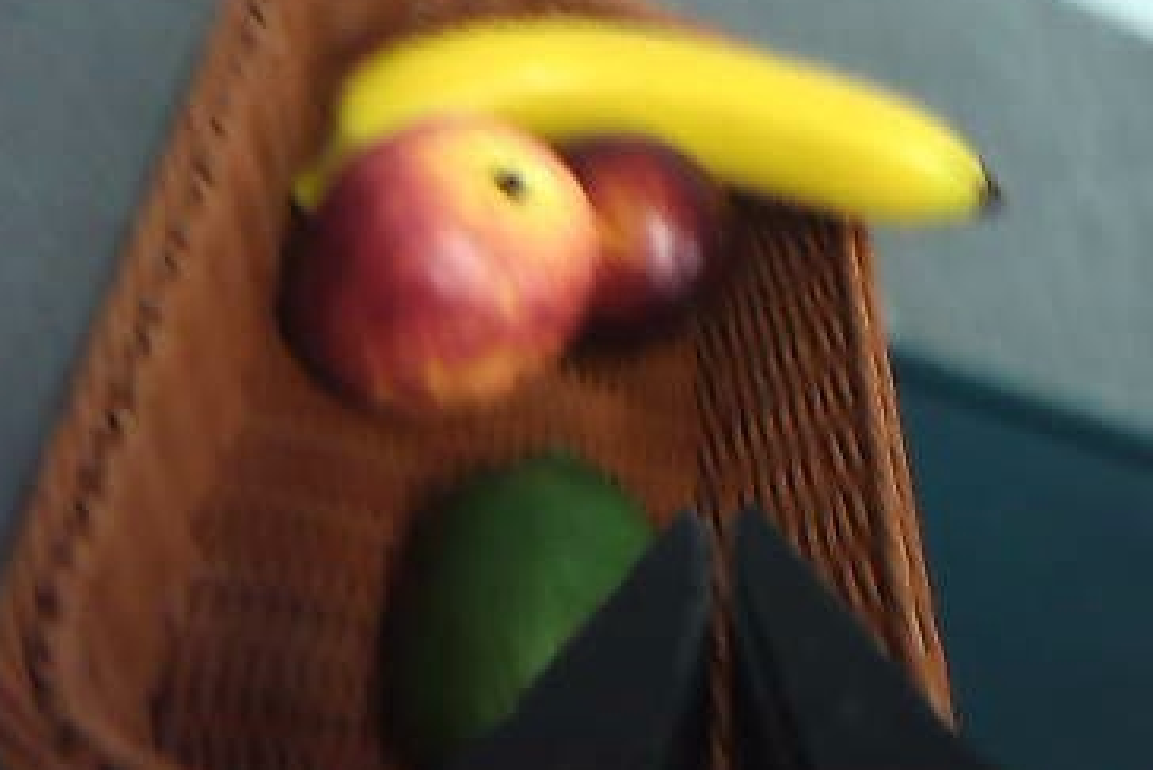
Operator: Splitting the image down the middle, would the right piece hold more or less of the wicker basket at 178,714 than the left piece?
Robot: less
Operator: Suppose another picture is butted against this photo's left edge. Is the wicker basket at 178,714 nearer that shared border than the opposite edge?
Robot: yes
